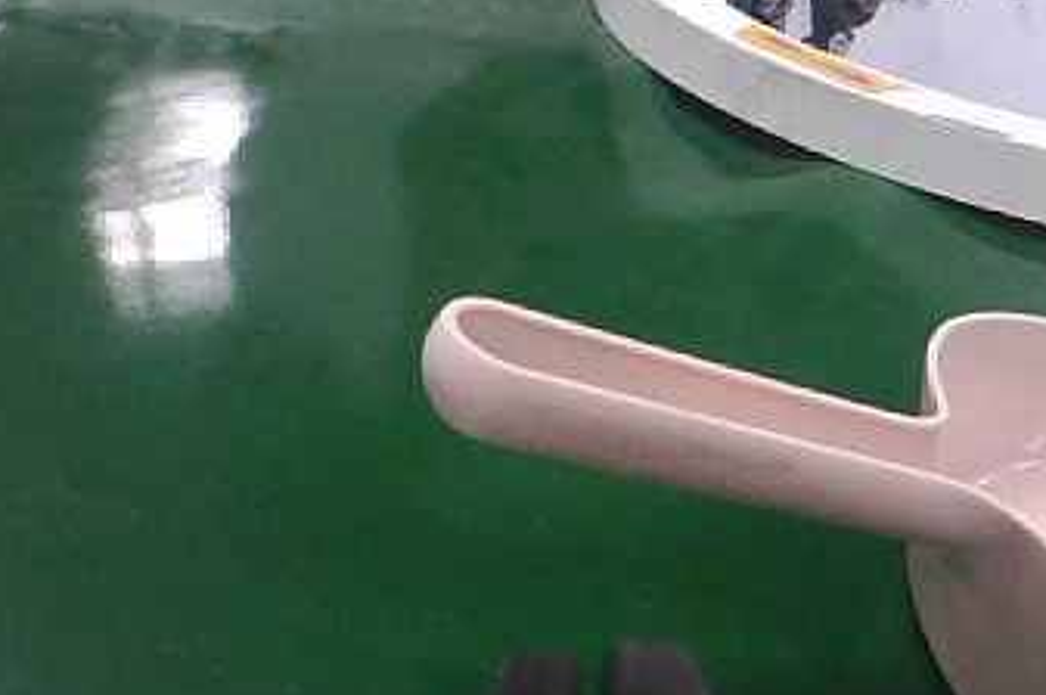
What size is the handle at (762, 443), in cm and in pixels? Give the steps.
Real span ≈ 12.2 cm
Edge pixels: (423, 351), (1004, 509)
Span in the image = √((1004 - 423)² + (509 - 351)²) = 602 px
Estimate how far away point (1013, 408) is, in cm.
43.0
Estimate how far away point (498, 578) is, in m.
0.374
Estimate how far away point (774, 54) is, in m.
0.677
